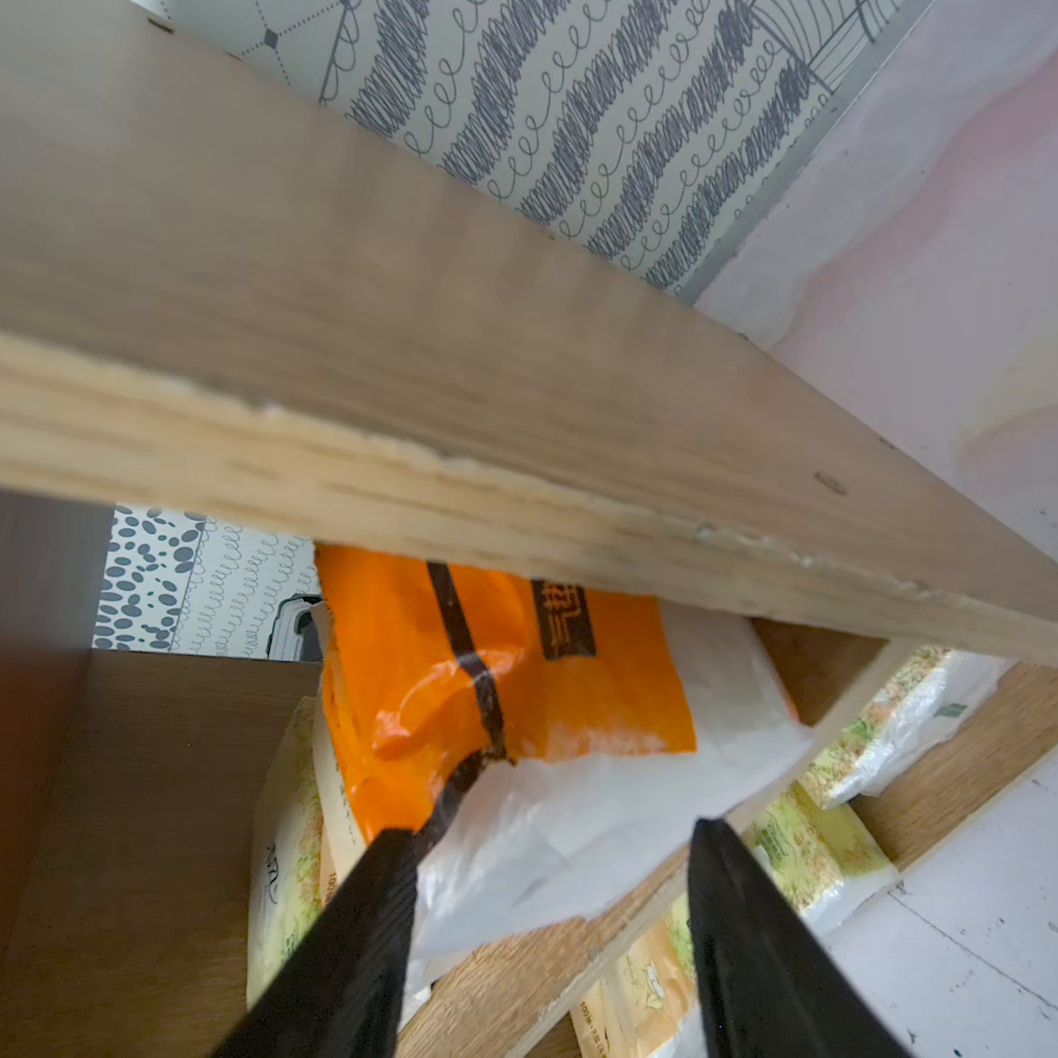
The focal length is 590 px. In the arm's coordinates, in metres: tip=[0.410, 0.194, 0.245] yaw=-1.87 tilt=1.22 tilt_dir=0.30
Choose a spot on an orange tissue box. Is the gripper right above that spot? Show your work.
Orange tissue box: at (478, 679)
Where the gripper would land: (553, 855)
Error right in the image ≈ -0.009 m
Error up in the image ≈ 0.026 m
Image right, in the arm's axes = (cos(yaw), sin(yaw)) = (cos(-1.87), sin(-1.87)) = (-0.295, -0.956)
Image up, in the arm's axes = (-sin(yaw), cos(yaw)) = (0.956, -0.295)
Move = error right × image right + error up × image up = -0.009 × (-0.295, -0.956) + 0.026 × (0.956, -0.295) = (0.028, 0.001) m
Target = tip + move = (0.410, 0.194) + (0.028, 0.001) = (0.438, 0.195) m
Distance to move = √(0.028² + 0.001²) = 0.028 m
Lined up (within 0.02 m)? 0.028 ≥ 0.02, so no
